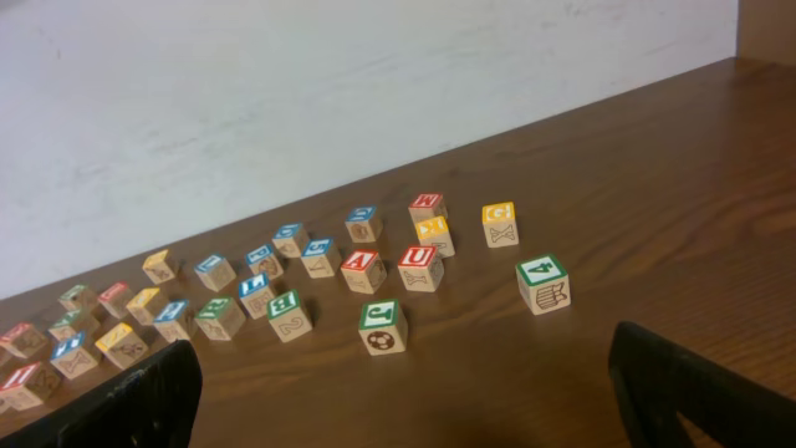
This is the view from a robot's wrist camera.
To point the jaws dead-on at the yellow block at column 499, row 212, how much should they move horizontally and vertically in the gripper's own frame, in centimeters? 9.9 right, 8.2 down
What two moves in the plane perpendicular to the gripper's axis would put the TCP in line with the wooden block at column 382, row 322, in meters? 0.010 left, 0.129 down
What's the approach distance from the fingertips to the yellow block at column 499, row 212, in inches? 11.3
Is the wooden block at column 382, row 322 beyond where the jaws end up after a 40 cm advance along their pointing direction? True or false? false
